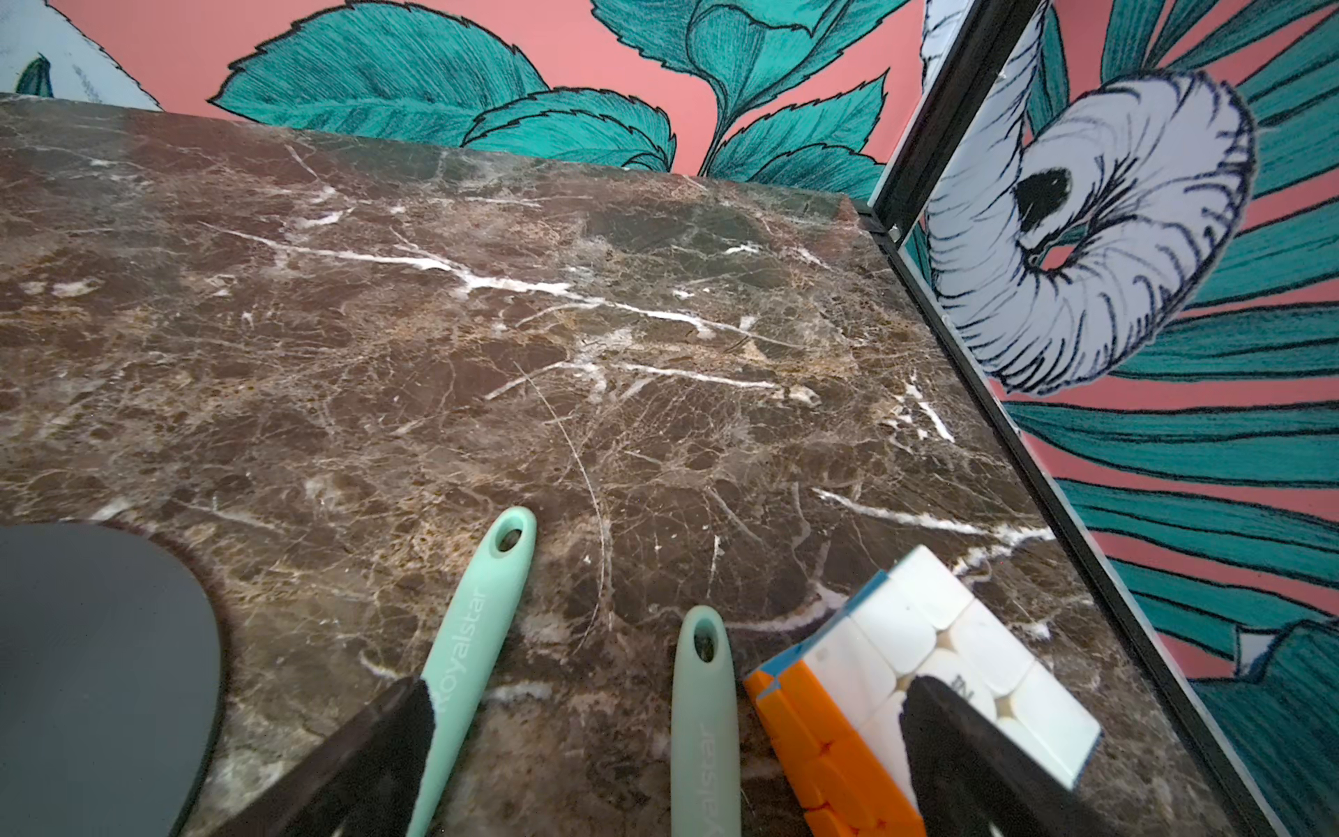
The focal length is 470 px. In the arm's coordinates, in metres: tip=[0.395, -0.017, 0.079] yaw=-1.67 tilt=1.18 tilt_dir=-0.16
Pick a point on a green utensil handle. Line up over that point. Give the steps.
Green utensil handle: at (702, 733)
Going straight down, the gripper lands at: (635, 756)
Gap right in the picture ~ 0.020 m
Gap up in the picture ~ 0.004 m
Picture right, in the arm's axes = (cos(yaw), sin(yaw)) = (cos(-1.67), sin(-1.67)) = (-0.099, -0.995)
Picture up, in the arm's axes = (-sin(yaw), cos(yaw)) = (0.995, -0.099)
Move = gap right * picture right + gap up * picture up = 0.020 * (-0.099, -0.995) + 0.004 * (0.995, -0.099) = (0.002, -0.020) m
Target = tip + move = (0.395, -0.017) + (0.002, -0.020) = (0.397, -0.037) m
Distance to move = sqrt(0.002**2 + (-0.020)**2) = 0.02010 m
Lined up before the move (within 0.02 m)? 0.02010 >= 0.02, so no
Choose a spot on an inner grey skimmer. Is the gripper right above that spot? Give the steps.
Inner grey skimmer: at (473, 636)
Going straight down, the gripper lands at: (635, 756)
Gap right in the picture ~ -0.053 m
Gap up in the picture ~ 0.026 m
Picture right, in the arm's axes = (cos(yaw), sin(yaw)) = (cos(-1.67), sin(-1.67)) = (-0.099, -0.995)
Picture up, in the arm's axes = (-sin(yaw), cos(yaw)) = (0.995, -0.099)
Move = gap right * picture right + gap up * picture up = -0.053 * (-0.099, -0.995) + 0.026 * (0.995, -0.099) = (0.031, 0.050) m
Target = tip + move = (0.395, -0.017) + (0.031, 0.050) = (0.426, 0.033) m
Distance to move = sqrt(0.031**2 + 0.050**2) = 0.059 m
Lined up (within 0.02 m)? 0.059 >= 0.02, so no
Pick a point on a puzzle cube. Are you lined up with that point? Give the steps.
Puzzle cube: at (943, 630)
Going straight down, the gripper lands at: (635, 756)
Gap right in the picture ~ 0.076 m
Gap up in the picture ~ 0.020 m
Picture right, in the arm's axes = (cos(yaw), sin(yaw)) = (cos(-1.67), sin(-1.67)) = (-0.099, -0.995)
Picture up, in the arm's axes = (-sin(yaw), cos(yaw)) = (0.995, -0.099)
Move = gap right * picture right + gap up * picture up = 0.076 * (-0.099, -0.995) + 0.020 * (0.995, -0.099) = (0.012, -0.078) m
Target = tip + move = (0.395, -0.017) + (0.012, -0.078) = (0.407, -0.095) m
Distance to move = sqrt(0.012**2 + (-0.078)**2) = 0.079 m
Lined up (within 0.02 m)? 0.079 >= 0.02, so no
